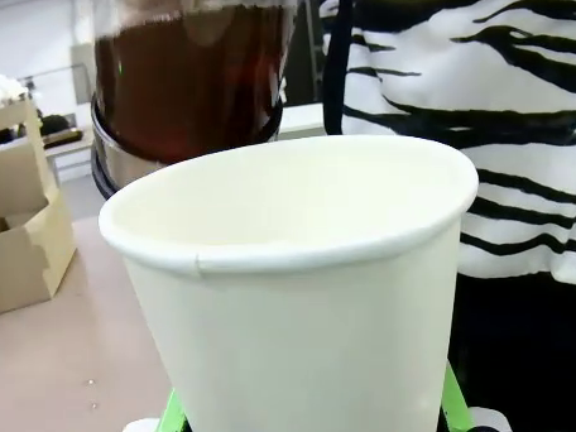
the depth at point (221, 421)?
83 mm
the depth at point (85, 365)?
345 mm
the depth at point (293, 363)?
71 mm
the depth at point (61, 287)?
497 mm
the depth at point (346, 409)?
76 mm
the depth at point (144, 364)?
342 mm
